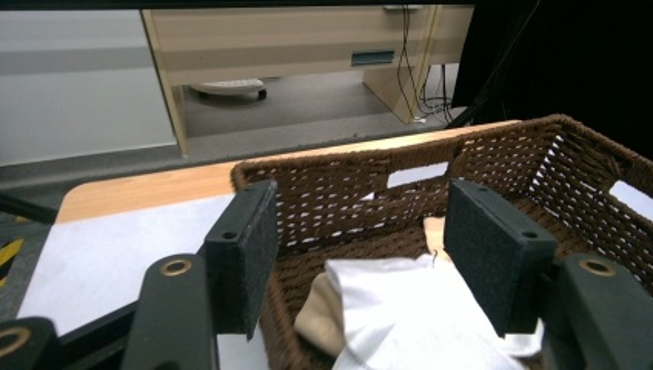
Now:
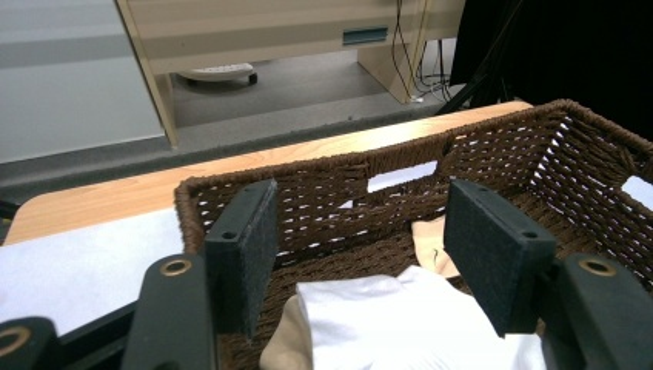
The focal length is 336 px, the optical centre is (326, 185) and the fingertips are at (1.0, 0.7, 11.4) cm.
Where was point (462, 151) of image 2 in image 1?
[470, 155]
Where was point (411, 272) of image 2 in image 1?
[425, 258]
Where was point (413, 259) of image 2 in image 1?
[425, 249]
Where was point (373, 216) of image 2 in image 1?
[391, 209]
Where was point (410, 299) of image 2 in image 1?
[425, 278]
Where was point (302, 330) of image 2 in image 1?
[330, 301]
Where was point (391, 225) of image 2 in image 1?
[405, 221]
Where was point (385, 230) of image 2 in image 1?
[399, 224]
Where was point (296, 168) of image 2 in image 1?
[330, 160]
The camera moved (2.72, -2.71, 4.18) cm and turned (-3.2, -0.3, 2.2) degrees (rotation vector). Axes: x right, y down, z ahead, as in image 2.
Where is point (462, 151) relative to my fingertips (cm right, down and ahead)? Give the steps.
Match in image 1: (470, 155)
Lens distortion: small
Without the rotation = (470, 155) rotated by (3.2, 0.3, -2.2) degrees = (471, 130)
Shift in y = 130 - 151 = -21 px
Pixels from centre = 130 - 185 = -55 px
Depth = (focal length * move down - pixels from centre * move ahead) / shift = (336 * (-2.71) - (-55) * 4.18) / (-21) = (-910.56 - (-229.9)) / (-21) = -680.66 / (-21) = 32.4 cm
Right of the camera = (x - centre x) * depth / focal length = (462 - 326) * 32.4 / 336 = 13.1 cm
Down from the camera = (y - centre y) * depth / focal length = (151 - 185) * 32.4 / 336 = -3.3 cm
Offset = (right, down, depth) - fingertips = (13.1, -3.3, 32.4) - (1.0, 0.7, 11.4) = (12.1, -4.0, 21.0) cm
Between the fingers? no
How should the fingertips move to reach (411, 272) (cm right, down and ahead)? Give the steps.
Match in image 1: (425, 258)
Lens distortion: small
Without the rotation = (425, 258) rotated by (3.2, 0.3, -2.2) degrees = (428, 235)
Shift in y = 235 - 272 = -37 px
Pixels from centre = 235 - 185 = 50 px
Depth = (focal length * move down - pixels from centre * move ahead) / shift = (336 * (-2.71) - 50 * 4.18) / (-37) = (-910.56 - 209) / (-37) = -1119.56 / (-37) = 30.3 cm
Right of the camera = (x - centre x) * depth / focal length = (411 - 326) * 30.3 / 336 = 7.7 cm
Down from the camera = (y - centre y) * depth / focal length = (272 - 185) * 30.3 / 336 = 7.8 cm
Offset = (right, down, depth) - fingertips = (7.7, 7.8, 30.3) - (1.0, 0.7, 11.4) = (6.7, 7.1, 18.9) cm
Between the fingers? no
